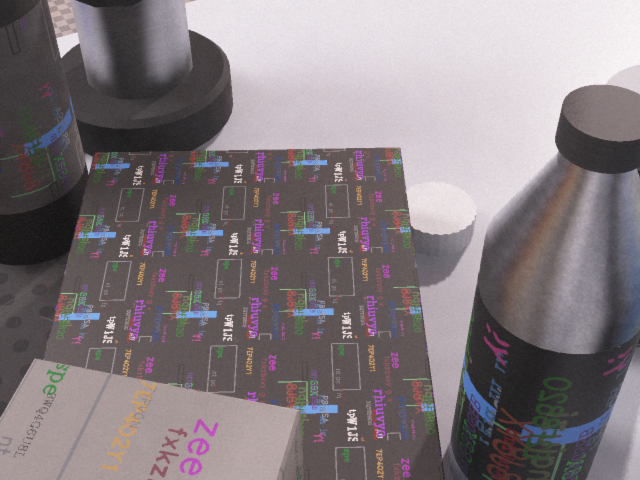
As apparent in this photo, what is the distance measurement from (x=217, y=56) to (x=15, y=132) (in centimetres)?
18.7

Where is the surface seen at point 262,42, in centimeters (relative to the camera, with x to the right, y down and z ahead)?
(-4.4, -15.0, 69.1)

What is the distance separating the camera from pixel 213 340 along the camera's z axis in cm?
40.2

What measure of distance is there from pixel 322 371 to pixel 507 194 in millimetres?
228

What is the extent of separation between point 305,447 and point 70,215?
0.749 ft

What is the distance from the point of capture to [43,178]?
0.490m

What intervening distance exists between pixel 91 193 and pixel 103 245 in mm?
40

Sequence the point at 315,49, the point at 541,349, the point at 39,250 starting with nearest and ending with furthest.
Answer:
the point at 541,349 < the point at 39,250 < the point at 315,49

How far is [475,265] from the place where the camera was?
1.716ft

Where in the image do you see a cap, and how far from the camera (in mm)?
(440,218), 526 mm

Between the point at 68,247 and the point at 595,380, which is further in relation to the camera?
the point at 68,247

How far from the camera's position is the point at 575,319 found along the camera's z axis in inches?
12.23

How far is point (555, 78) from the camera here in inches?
25.82

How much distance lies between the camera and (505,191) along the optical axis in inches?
22.39

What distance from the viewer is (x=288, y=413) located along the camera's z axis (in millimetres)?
222

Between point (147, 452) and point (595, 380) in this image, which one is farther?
point (595, 380)

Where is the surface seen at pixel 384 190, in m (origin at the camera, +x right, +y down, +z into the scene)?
(0.033, -0.026, 0.473)

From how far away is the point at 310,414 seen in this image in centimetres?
37.4
